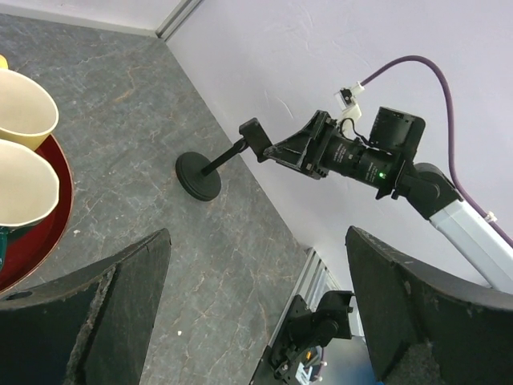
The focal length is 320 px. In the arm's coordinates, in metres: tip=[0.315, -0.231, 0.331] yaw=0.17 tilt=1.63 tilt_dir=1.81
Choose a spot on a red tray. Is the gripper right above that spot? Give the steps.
Red tray: pixel (27, 253)
Spot straight below the gripper: (23, 372)
Gap right in the picture ≈ -0.053 m
Gap up in the picture ≈ 0.109 m
Picture right, in the arm's axes = (cos(yaw), sin(yaw)) = (cos(0.17), sin(0.17)) = (0.986, 0.169)
Picture up, in the arm's axes = (-sin(yaw), cos(yaw)) = (-0.169, 0.986)
Move = gap right × picture right + gap up × picture up = -0.053 × (0.986, 0.169) + 0.109 × (-0.169, 0.986) = (-0.071, 0.099) m
New position = tip + move = (0.315, -0.231) + (-0.071, 0.099) = (0.244, -0.132) m
Distance to move = √((-0.071)² + 0.099²) = 0.122 m
Lined up (within 0.02 m)? 0.122 ≥ 0.02, so no
